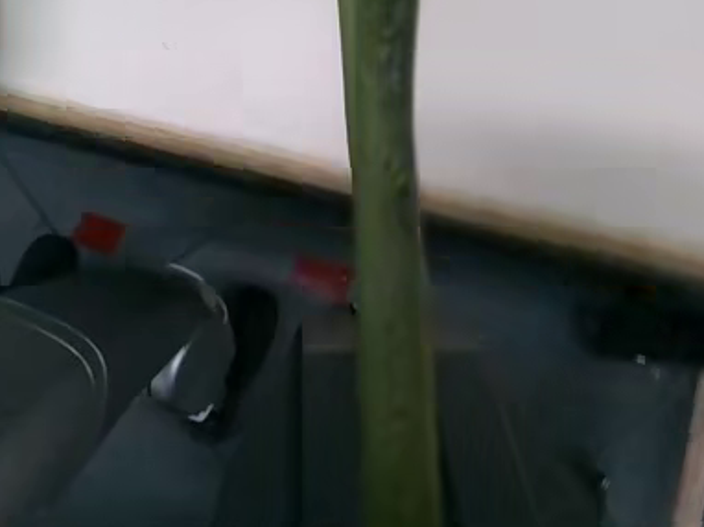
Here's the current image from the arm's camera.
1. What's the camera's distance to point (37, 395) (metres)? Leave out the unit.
0.307
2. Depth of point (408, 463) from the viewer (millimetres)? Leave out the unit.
63
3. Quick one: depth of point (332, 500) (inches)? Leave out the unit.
2.5
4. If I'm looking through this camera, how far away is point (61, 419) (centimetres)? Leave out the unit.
31.3
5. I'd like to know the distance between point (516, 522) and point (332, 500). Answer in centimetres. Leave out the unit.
1.5
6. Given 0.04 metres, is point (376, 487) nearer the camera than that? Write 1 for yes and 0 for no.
0
